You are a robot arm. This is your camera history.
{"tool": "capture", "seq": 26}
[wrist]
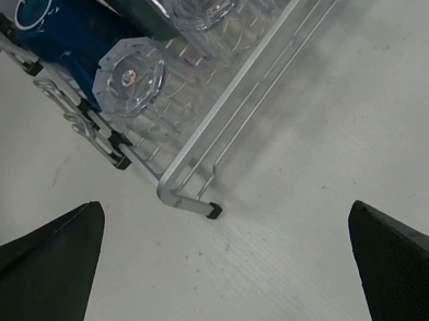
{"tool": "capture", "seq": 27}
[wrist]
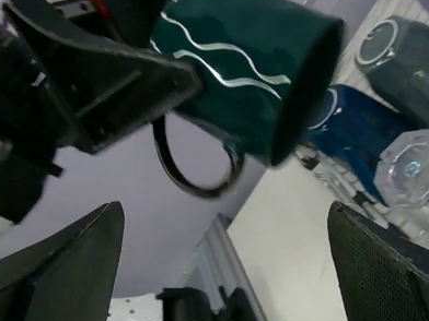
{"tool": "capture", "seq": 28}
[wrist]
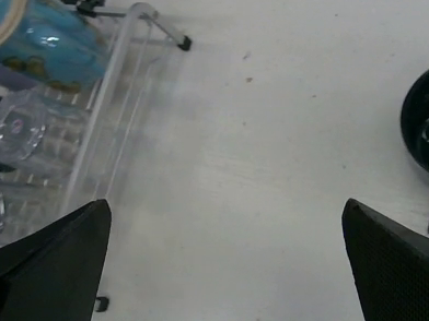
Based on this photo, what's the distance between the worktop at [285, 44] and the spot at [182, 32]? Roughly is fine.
It's about 125 millimeters.

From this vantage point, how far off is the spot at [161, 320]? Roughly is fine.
422 millimeters from the camera.

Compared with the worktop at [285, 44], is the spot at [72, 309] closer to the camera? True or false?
True.

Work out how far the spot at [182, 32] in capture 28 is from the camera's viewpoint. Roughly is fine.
It's roughly 488 millimeters from the lens.

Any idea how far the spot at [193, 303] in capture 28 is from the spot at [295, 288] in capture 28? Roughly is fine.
It's about 100 millimeters.

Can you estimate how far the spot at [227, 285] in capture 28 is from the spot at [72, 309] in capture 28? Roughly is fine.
Around 297 millimeters.

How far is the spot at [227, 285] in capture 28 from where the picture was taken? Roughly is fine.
Roughly 401 millimeters from the viewpoint.

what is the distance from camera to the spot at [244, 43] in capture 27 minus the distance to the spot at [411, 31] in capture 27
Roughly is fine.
Something like -160 millimeters.

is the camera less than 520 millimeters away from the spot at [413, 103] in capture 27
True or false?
True.

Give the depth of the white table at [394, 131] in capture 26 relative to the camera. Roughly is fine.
Roughly 351 millimeters from the viewpoint.

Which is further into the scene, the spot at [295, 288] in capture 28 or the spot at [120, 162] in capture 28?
Looks like the spot at [120, 162] in capture 28.

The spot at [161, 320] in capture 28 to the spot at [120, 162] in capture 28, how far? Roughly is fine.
Roughly 174 millimeters.

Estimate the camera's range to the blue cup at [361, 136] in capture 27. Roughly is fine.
Its depth is about 404 millimeters.

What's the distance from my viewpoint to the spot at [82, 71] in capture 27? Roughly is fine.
Roughly 248 millimeters from the viewpoint.

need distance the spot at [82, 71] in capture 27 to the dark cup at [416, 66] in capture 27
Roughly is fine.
Straight line: 279 millimeters.

